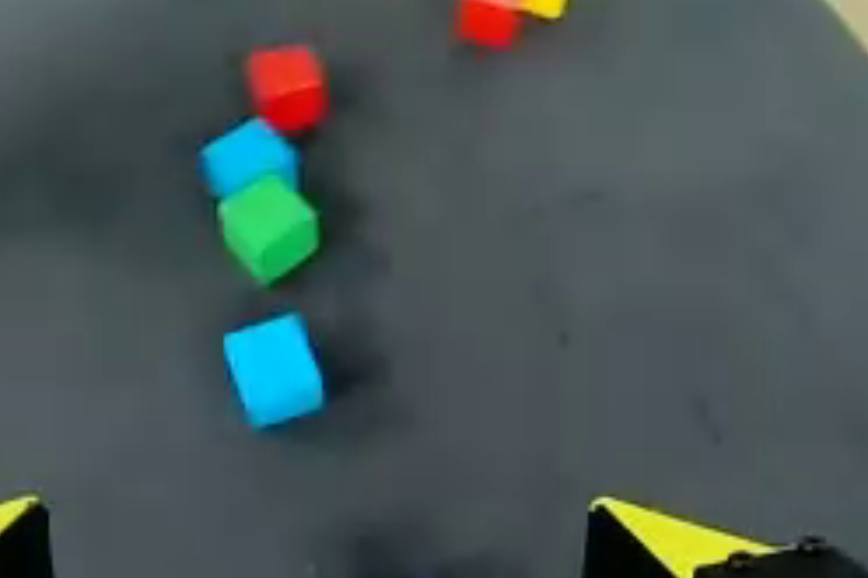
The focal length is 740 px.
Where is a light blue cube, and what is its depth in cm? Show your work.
Location: (257, 152)
Endpoints: (205, 164), (295, 150)
Apparent size = sqrt((295 - 205)**2 + (164 - 150)**2) = 91 px
Real size ~ 4.1 cm
Depth = focal length * real size / apparent size = 740 * 4.1 / 91 = 33.3 cm
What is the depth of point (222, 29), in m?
0.416
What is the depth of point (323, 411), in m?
0.293
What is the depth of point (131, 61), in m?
0.401
